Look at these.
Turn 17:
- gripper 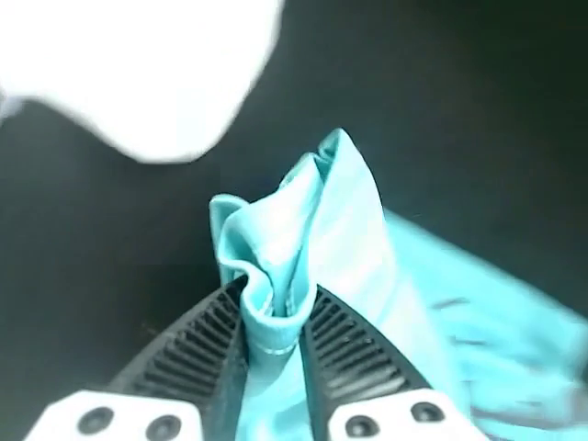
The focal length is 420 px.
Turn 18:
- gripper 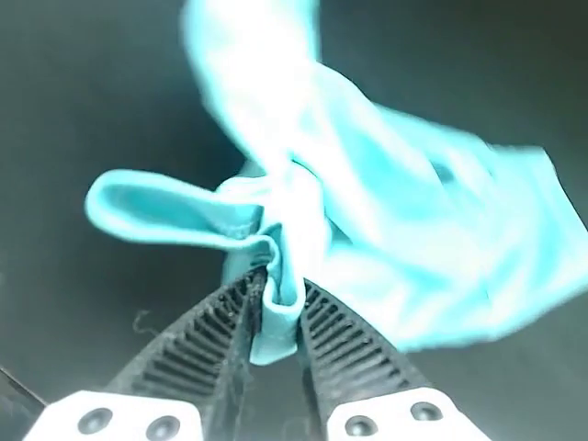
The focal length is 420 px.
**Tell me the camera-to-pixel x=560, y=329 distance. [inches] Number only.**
12.8

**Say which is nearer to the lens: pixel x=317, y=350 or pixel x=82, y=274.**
pixel x=317, y=350

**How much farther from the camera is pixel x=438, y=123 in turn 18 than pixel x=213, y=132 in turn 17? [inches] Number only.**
3.5

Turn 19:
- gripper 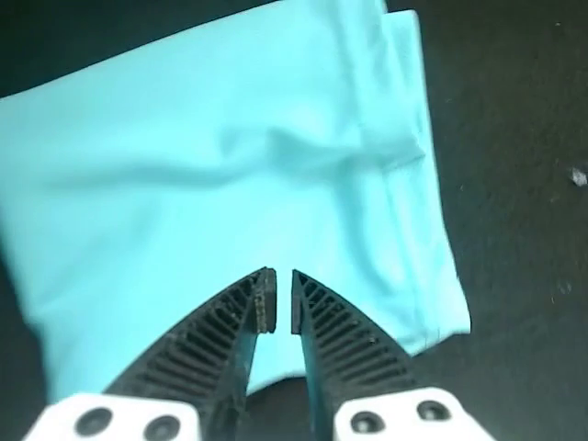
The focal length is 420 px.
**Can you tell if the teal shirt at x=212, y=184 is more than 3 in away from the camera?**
yes

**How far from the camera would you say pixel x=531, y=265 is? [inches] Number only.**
7.9

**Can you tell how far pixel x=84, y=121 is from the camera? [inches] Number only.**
7.1

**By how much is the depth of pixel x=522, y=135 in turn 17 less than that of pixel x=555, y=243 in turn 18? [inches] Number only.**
2.1

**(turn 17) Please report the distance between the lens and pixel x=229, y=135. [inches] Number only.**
9.1

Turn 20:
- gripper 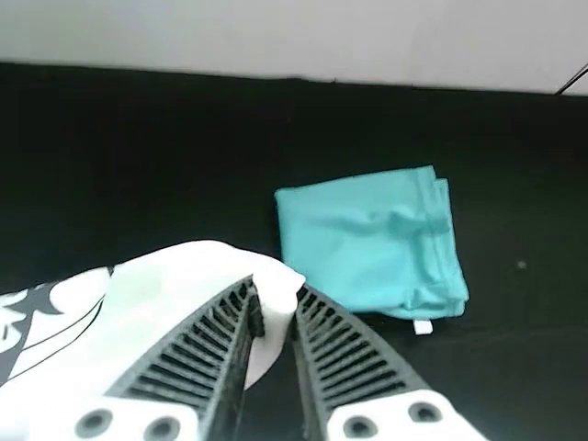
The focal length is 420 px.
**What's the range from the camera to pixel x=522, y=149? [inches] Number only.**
19.9

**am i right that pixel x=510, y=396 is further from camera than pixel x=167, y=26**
no

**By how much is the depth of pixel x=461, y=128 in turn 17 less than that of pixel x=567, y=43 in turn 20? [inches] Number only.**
10.2

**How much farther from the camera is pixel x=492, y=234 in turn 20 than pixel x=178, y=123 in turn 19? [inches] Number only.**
10.5

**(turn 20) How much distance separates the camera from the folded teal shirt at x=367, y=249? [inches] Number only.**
15.9

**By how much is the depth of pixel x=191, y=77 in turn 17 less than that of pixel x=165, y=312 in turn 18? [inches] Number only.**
2.4

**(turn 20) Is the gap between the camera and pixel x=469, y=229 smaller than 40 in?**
yes

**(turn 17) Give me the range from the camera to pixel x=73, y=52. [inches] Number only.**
9.1

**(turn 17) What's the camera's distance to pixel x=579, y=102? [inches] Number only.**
9.2

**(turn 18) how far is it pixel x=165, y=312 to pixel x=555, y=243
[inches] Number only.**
10.8

